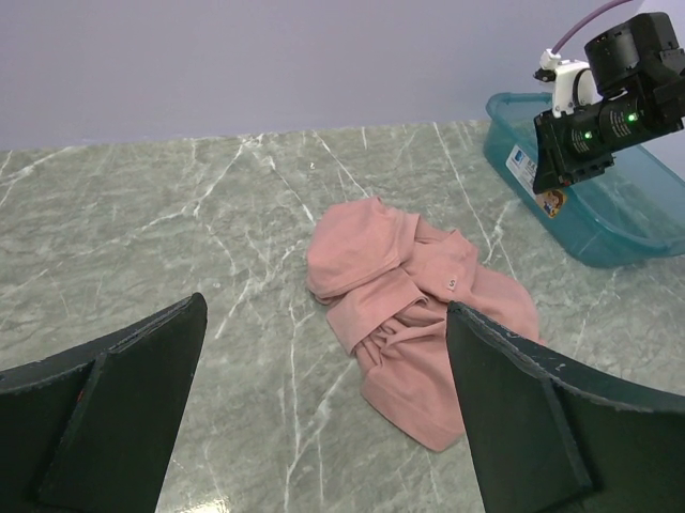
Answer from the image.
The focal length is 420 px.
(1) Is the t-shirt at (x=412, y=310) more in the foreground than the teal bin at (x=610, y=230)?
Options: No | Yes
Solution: Yes
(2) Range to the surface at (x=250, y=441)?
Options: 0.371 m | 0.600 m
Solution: 0.371 m
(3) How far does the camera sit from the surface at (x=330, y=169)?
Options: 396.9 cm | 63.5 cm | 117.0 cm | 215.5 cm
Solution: 63.5 cm
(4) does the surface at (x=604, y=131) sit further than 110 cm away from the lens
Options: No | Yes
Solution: No
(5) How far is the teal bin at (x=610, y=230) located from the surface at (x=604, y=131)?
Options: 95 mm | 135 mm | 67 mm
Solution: 135 mm
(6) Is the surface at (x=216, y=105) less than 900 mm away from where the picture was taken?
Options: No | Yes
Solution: Yes
